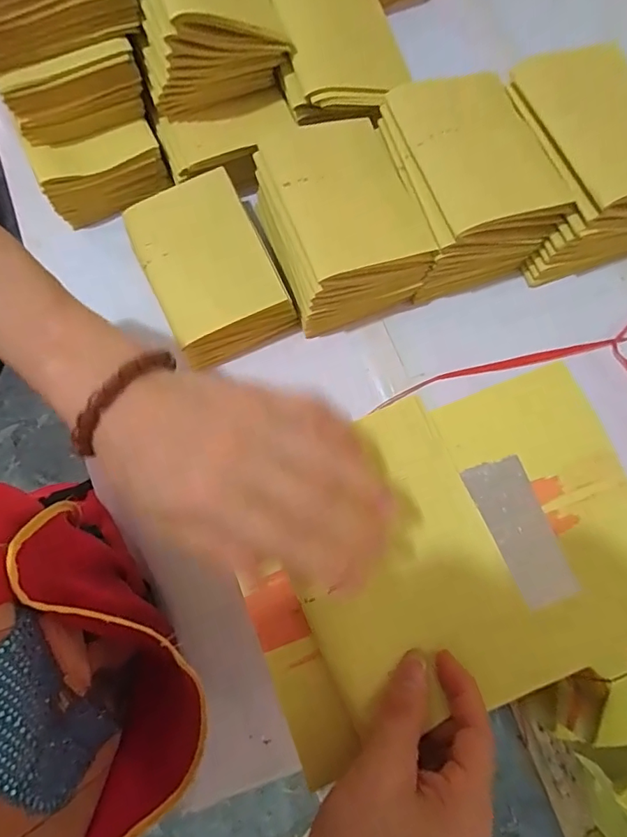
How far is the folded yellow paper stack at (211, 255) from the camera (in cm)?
48.7
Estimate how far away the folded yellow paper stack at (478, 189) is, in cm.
47.5
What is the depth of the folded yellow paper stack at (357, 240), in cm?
47.9
